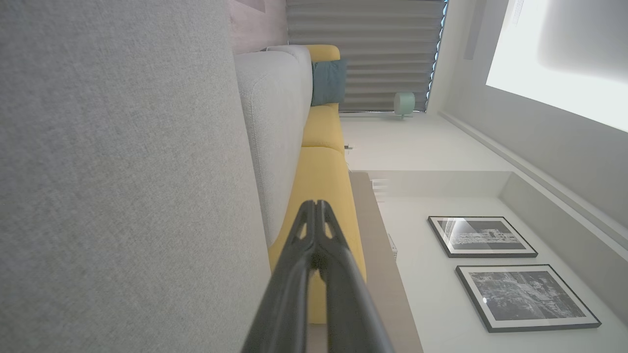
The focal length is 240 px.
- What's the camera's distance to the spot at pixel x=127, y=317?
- around 16 centimeters
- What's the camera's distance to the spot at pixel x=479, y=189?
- around 217 centimeters
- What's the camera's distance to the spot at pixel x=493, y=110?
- around 262 centimeters
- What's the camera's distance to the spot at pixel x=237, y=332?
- around 34 centimeters
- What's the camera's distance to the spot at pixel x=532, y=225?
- around 183 centimeters
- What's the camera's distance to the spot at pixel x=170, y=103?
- around 20 centimeters
